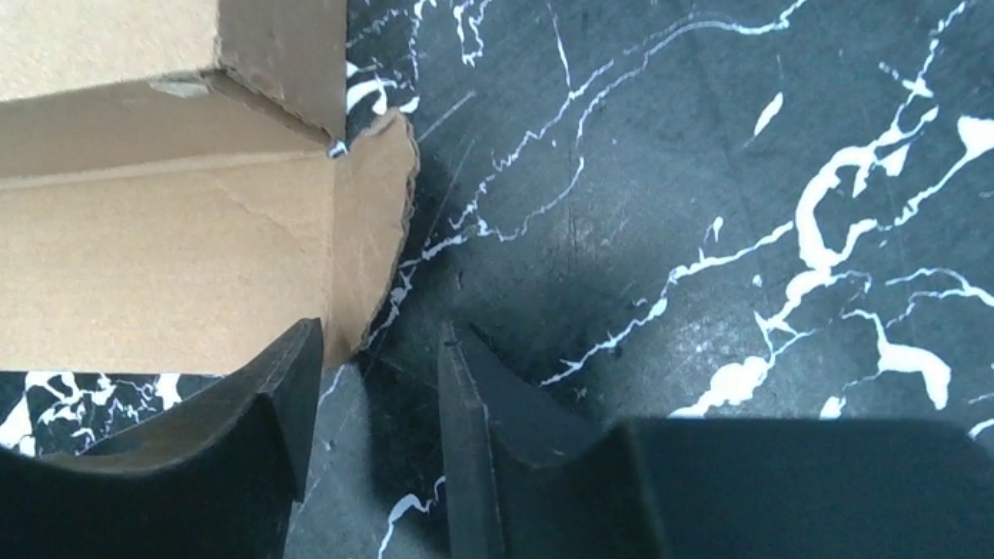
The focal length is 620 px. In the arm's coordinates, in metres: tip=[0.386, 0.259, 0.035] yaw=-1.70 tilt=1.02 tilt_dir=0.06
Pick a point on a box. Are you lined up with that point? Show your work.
Box: pixel (85, 209)
Spot straight below the gripper: (395, 332)
Error right in the picture ~ -0.103 m
Error up in the picture ~ 0.039 m
Picture right, in the arm's axes = (cos(yaw), sin(yaw)) = (cos(-1.70), sin(-1.70)) = (-0.129, -0.992)
Picture up, in the arm's axes = (-sin(yaw), cos(yaw)) = (0.992, -0.129)
Move = error right * picture right + error up * picture up = -0.103 * (-0.129, -0.992) + 0.039 * (0.992, -0.129) = (0.052, 0.097) m
Target = tip + move = (0.386, 0.259) + (0.052, 0.097) = (0.438, 0.356) m
Distance to move = sqrt(0.052**2 + 0.097**2) = 0.110 m
Lined up (within 0.02 m)? 0.110 >= 0.02, so no
